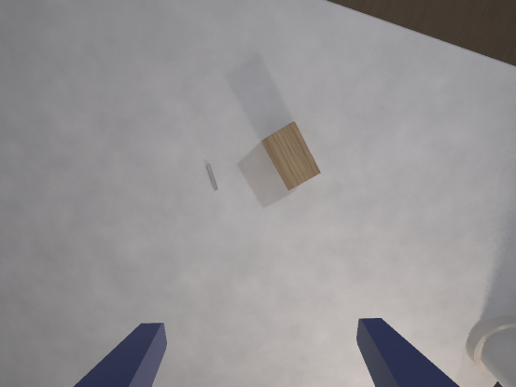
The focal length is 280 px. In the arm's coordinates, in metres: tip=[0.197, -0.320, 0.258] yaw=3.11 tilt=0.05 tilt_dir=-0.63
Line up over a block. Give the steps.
Block: pixel (290, 156)
Spot straight below the gripper: (267, 181)
Error right in the picture: about 0.025 m
Error up in the picture: about 0.034 m
Picture right, in the arm's axes = (cos(yaw), sin(yaw)) = (cos(3.11), sin(3.11)) = (-1.000, 0.032)
Picture up, in the arm's axes = (-sin(yaw), cos(yaw)) = (-0.032, -1.000)
Move = error right * picture right + error up * picture up = 0.025 * (-1.000, 0.032) + 0.034 * (-0.032, -1.000) = (-0.026, -0.033) m
Target = tip + move = (0.197, -0.320) + (-0.026, -0.033) = (0.171, -0.353) m
Length of the move = sqrt((-0.026)^2 + (-0.033)^2) = 0.042 m
Lined up before moving (within 0.02 m)? 0.042 >= 0.02, so no
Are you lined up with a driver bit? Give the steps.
Driver bit: pixel (212, 176)
Spot straight below the gripper: (267, 181)
Error right in the picture: about -0.067 m
Error up in the picture: about 0.008 m
Picture right, in the arm's axes = (cos(yaw), sin(yaw)) = (cos(3.11), sin(3.11)) = (-1.000, 0.032)
Picture up, in the arm's axes = (-sin(yaw), cos(yaw)) = (-0.032, -1.000)
Move = error right * picture right + error up * picture up = -0.067 * (-1.000, 0.032) + 0.008 * (-0.032, -1.000) = (0.067, -0.010) m
Target = tip + move = (0.197, -0.320) + (0.067, -0.010) = (0.264, -0.330) m
Length of the move = sqrt(0.067^2 + (-0.010)^2) = 0.068 m
Lined up (within 0.02 m)? 0.068 >= 0.02, so no
